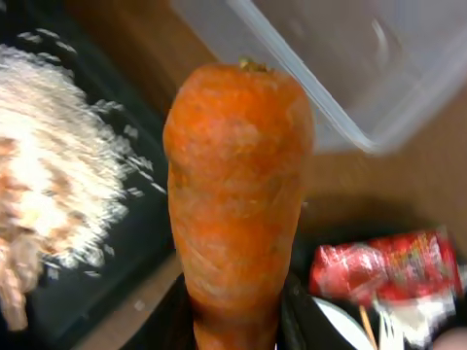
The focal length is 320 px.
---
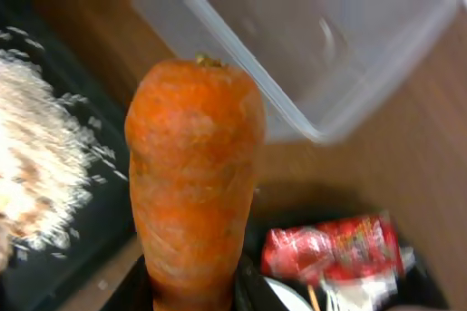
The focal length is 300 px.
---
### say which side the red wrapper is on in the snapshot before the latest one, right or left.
Right

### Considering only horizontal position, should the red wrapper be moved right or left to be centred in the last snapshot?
Left

